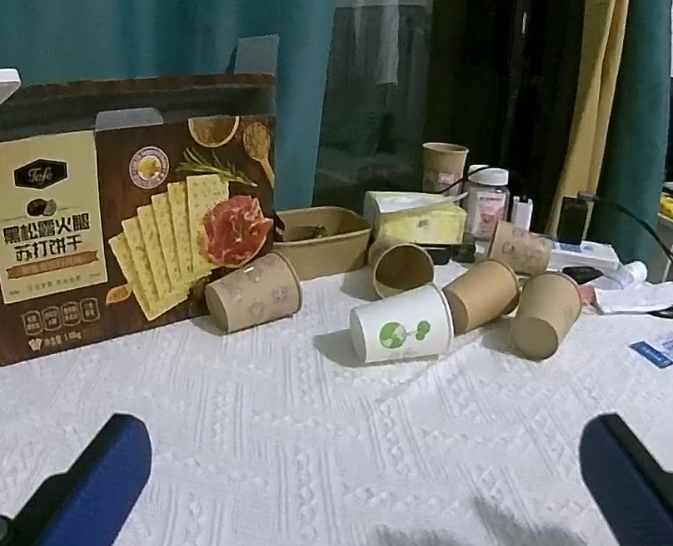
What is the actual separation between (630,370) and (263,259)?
411mm

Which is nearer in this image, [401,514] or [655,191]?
[401,514]

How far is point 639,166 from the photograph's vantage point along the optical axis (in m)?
1.052

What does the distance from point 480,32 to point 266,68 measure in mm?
920

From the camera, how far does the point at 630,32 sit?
972mm

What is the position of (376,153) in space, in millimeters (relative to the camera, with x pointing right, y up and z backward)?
(116, 356, -1495)

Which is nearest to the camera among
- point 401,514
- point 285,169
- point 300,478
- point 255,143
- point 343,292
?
point 401,514

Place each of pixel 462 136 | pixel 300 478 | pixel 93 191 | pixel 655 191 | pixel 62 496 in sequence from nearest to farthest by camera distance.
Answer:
pixel 62 496 → pixel 300 478 → pixel 93 191 → pixel 655 191 → pixel 462 136

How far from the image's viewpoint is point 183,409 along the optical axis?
405 millimetres

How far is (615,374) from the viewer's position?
46.7 cm

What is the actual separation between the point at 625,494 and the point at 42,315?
1.618ft

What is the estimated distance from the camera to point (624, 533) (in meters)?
0.081

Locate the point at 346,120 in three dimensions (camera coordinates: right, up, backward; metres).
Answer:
(0.026, 0.460, -1.499)

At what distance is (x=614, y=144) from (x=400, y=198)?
0.740m

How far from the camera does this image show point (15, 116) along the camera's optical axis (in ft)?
1.201

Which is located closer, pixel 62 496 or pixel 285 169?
pixel 62 496

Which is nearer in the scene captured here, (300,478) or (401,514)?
(401,514)

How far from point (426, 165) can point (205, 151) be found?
415 mm

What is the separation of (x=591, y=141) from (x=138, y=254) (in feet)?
3.364

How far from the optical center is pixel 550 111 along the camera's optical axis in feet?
3.761

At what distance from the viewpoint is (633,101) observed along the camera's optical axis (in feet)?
3.342

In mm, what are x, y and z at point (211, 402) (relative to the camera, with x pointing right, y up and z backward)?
(-107, -110, -418)

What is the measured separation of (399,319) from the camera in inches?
18.15
